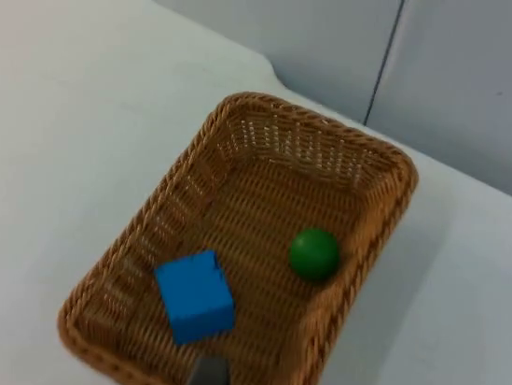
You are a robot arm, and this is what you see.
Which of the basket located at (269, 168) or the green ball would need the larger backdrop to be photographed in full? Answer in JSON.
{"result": "the basket"}

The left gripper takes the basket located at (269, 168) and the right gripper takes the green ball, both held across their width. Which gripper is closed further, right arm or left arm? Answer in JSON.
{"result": "right arm"}

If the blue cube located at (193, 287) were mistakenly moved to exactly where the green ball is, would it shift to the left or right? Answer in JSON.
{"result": "right"}

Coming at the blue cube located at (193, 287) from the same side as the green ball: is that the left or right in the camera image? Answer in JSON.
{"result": "right"}

